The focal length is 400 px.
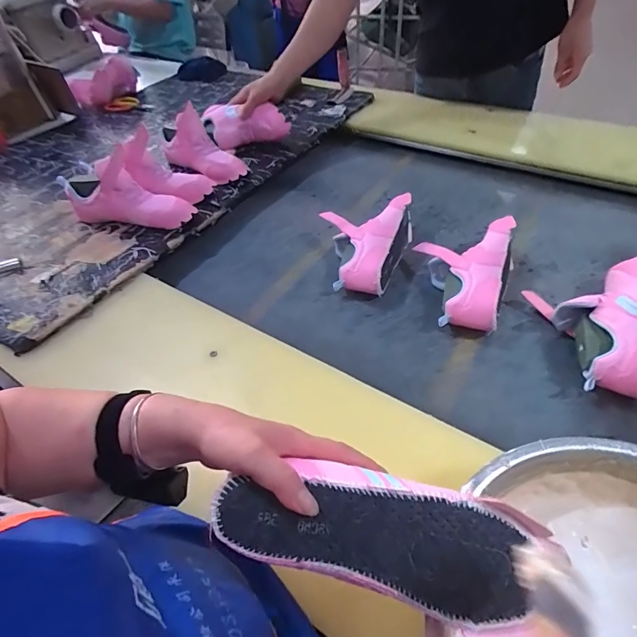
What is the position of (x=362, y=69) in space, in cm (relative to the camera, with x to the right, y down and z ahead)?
(22.2, -126.2, 202.3)

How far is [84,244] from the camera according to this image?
82.7 cm

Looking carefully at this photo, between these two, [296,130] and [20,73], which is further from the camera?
[20,73]

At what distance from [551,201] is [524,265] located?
0.26 m

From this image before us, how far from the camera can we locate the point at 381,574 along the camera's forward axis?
28.9cm

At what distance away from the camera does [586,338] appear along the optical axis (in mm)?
596

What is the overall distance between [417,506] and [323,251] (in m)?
0.64

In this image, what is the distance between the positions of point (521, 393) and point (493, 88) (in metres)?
0.97

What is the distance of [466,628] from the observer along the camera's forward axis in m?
0.28

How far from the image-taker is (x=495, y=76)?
1120mm

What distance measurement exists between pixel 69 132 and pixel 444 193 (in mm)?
1182

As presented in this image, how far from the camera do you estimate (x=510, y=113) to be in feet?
3.79

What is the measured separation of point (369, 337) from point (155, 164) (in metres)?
0.62

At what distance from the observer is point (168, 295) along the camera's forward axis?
71.6 cm

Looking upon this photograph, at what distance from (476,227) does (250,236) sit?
503 mm

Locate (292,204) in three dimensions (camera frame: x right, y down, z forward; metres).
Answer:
(-0.062, -0.274, 0.961)

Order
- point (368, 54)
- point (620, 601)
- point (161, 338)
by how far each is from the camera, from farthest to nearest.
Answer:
point (368, 54)
point (161, 338)
point (620, 601)

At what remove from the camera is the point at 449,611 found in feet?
0.93

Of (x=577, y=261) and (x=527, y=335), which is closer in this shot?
(x=527, y=335)

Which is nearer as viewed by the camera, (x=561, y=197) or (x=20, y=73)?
(x=561, y=197)

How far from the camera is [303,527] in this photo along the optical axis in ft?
0.97

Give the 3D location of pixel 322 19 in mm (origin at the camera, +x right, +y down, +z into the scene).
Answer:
(9, -747, 996)

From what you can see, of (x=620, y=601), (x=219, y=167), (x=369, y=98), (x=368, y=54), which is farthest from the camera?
(x=368, y=54)
